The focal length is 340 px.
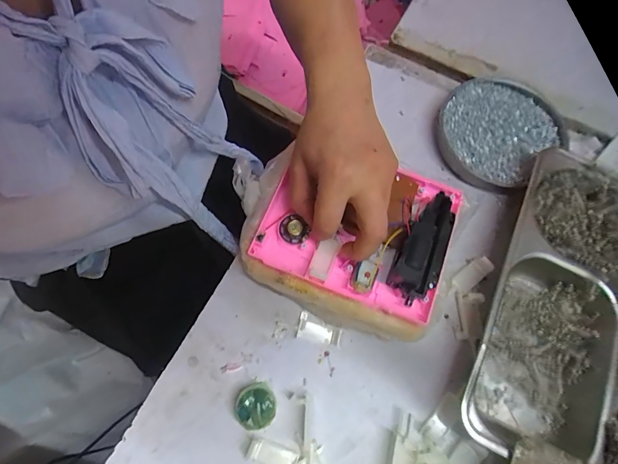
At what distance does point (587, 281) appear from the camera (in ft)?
0.998

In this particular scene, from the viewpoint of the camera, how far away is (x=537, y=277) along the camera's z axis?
1.045ft

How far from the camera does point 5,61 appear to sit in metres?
0.161

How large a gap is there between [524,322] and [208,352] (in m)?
0.286

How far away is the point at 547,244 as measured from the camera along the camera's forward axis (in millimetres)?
310

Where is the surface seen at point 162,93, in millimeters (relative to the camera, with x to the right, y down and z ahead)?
(-101, -96, 235)

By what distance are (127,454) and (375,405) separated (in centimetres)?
20.7

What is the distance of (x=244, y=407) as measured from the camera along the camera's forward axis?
0.905 ft

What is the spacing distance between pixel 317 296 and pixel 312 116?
14.5cm

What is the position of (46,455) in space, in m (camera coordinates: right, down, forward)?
(-0.628, 0.534, 0.812)

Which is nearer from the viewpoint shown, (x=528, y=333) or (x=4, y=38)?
(x=4, y=38)

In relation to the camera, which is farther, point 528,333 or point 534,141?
point 534,141

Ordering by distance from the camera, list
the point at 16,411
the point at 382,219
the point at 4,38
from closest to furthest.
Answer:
the point at 4,38, the point at 382,219, the point at 16,411

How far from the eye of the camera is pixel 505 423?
0.949 feet

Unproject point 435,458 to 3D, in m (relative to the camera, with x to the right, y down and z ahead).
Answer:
(0.101, 0.180, 0.271)

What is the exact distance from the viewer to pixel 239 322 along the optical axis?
0.313m

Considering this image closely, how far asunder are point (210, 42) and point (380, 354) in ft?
1.014

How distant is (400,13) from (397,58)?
754 mm

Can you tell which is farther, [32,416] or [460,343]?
[32,416]

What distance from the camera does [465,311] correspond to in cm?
31.9

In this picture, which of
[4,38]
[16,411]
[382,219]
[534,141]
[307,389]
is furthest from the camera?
[16,411]

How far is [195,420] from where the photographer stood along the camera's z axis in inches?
11.24

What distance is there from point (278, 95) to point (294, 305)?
54.8 cm
